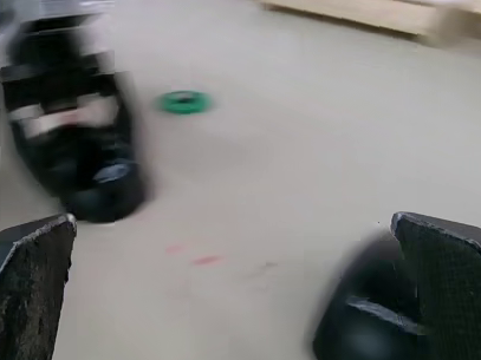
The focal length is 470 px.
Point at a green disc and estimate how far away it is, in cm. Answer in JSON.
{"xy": [179, 102], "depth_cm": 41.7}
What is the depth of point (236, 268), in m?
0.235
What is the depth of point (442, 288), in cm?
8.3
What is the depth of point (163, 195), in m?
0.294
